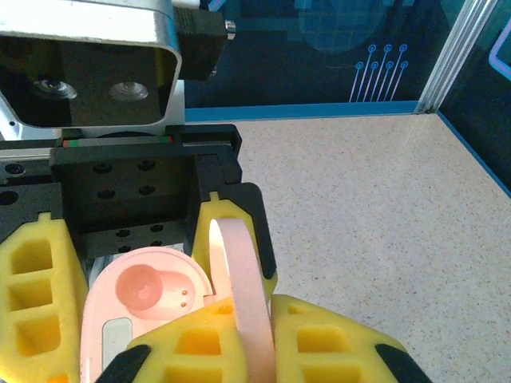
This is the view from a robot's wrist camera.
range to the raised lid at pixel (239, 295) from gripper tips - 2.3 centimeters
